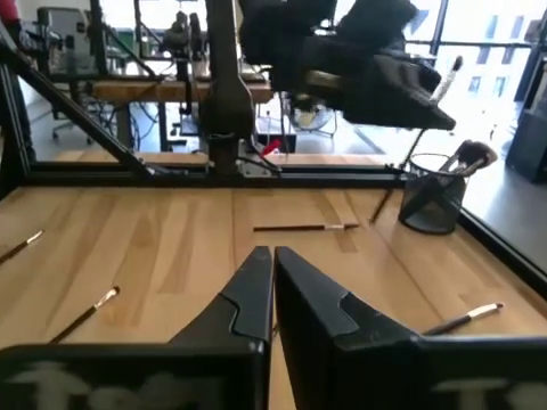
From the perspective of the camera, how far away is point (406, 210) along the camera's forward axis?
1.926ft

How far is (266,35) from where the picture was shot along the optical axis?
1.258ft

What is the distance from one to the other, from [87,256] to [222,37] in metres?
0.381

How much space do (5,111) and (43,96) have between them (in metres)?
0.067

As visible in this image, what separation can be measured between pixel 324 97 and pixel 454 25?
14.587ft

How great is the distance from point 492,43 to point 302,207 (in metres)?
4.304

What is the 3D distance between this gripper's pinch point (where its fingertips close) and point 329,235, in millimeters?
444

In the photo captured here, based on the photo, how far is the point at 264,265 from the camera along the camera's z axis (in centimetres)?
9.0

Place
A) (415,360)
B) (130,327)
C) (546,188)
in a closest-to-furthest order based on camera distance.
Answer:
(415,360) → (130,327) → (546,188)

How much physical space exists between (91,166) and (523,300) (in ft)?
2.237

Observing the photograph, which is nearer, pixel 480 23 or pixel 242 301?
pixel 242 301

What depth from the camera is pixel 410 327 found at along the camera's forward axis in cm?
39.1

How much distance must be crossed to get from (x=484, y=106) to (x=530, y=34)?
2.390 ft

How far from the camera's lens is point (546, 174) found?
3044mm

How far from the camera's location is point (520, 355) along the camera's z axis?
0.037 meters

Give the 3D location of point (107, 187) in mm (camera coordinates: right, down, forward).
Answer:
(-296, -32, 641)

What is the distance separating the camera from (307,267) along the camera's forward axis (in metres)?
0.091

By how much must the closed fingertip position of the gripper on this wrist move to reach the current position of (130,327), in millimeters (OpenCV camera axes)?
(-144, 104, 249)

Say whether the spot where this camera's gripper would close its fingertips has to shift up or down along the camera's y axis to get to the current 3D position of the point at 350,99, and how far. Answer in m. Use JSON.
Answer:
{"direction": "up", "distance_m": 0.107}

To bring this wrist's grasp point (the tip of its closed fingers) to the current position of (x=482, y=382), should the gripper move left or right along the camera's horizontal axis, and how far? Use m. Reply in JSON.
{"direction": "right", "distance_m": 0.018}

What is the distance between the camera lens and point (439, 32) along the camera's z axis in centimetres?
399.7

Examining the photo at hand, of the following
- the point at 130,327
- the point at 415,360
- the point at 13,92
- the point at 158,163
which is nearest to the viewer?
the point at 415,360

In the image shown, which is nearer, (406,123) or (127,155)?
(406,123)

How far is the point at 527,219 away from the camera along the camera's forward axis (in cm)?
246.0

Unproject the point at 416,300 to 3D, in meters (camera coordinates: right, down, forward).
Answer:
(0.159, 0.107, 0.430)

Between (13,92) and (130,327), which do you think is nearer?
(130,327)

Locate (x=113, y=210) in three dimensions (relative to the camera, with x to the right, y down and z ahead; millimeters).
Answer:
(-254, 8, 570)
